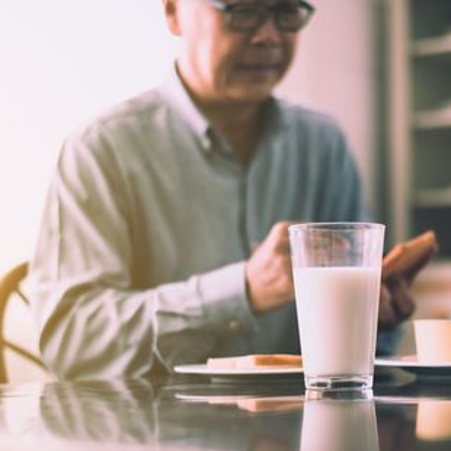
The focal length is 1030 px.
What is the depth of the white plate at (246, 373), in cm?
103.4
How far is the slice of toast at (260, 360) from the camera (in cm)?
107.0
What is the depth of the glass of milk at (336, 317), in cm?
88.7
